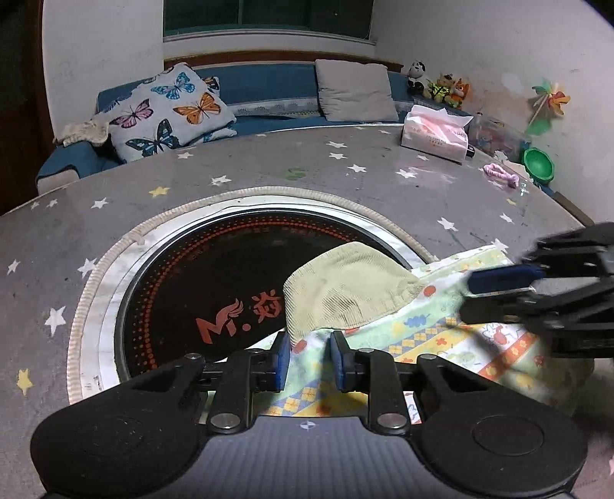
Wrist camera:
Guess how far the black round hob at (207, 292) is from the lens. (in cm) Just the number.
Answer:
20.5
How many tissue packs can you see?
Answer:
Just one
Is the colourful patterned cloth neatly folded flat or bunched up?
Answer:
The patterned cloth is bunched up.
I wonder if the surface at (222, 45) is further away from the camera than the butterfly cushion at (168, 111).
Answer:
yes
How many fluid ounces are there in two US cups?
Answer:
16 fluid ounces
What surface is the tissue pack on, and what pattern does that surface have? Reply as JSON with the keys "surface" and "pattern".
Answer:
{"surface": "grey covered table", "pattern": "stars"}
